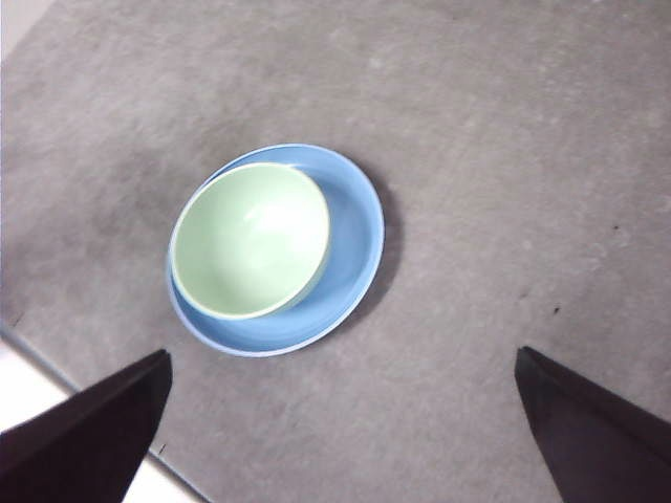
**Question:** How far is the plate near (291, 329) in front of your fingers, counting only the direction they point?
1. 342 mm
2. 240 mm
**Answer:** 2.

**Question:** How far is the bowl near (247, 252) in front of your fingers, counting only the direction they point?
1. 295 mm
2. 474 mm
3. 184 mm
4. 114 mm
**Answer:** 1.

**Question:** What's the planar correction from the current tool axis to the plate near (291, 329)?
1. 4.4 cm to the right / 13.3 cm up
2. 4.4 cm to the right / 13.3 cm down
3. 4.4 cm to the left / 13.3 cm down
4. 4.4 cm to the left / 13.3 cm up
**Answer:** 3.

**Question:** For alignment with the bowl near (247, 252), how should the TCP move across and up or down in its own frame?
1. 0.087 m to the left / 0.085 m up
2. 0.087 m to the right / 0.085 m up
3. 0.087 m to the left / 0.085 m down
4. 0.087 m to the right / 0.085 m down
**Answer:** 3.

